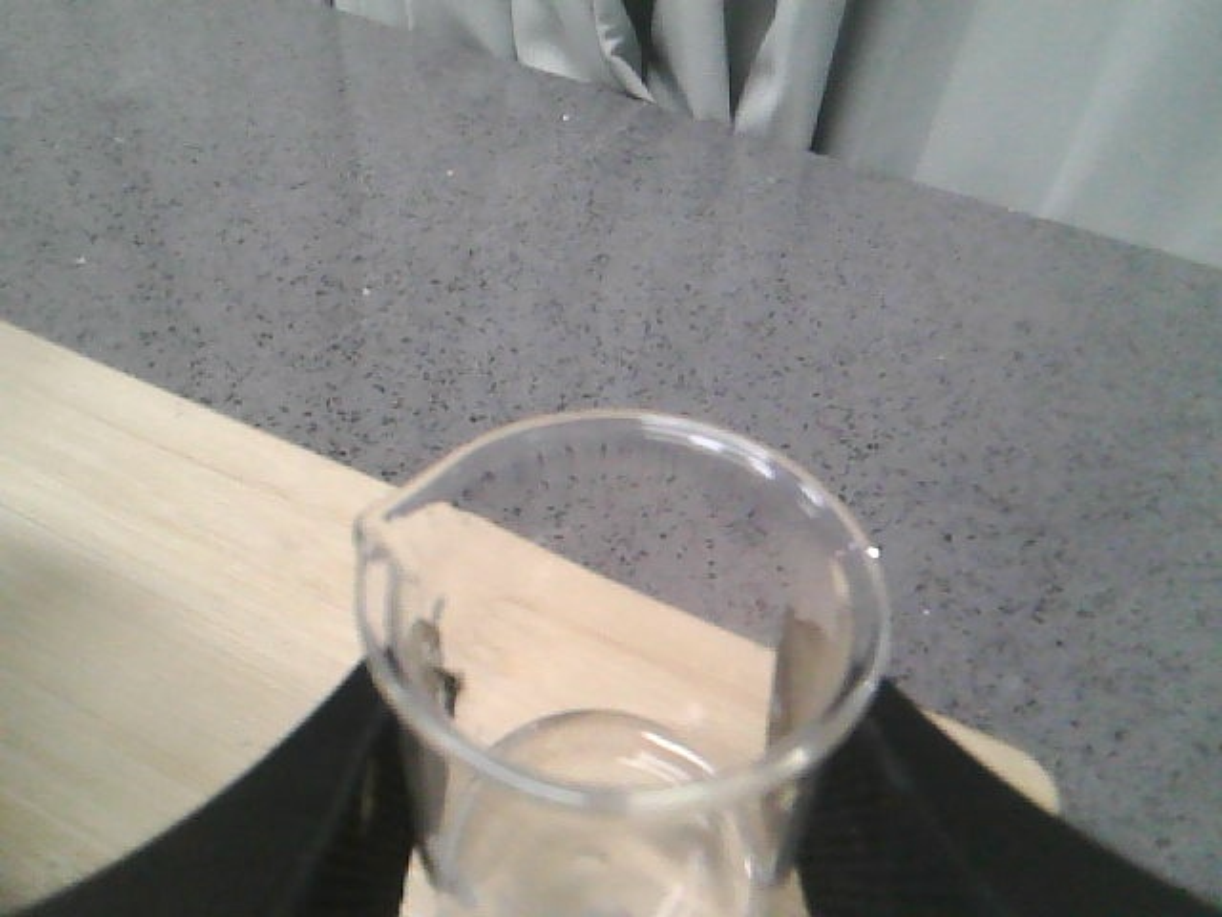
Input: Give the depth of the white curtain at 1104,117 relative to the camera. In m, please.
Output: 0.408 metres
